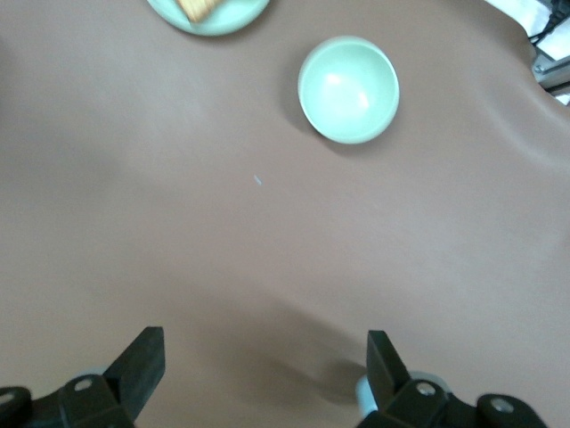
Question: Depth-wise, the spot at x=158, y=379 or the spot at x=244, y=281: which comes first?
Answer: The spot at x=158, y=379.

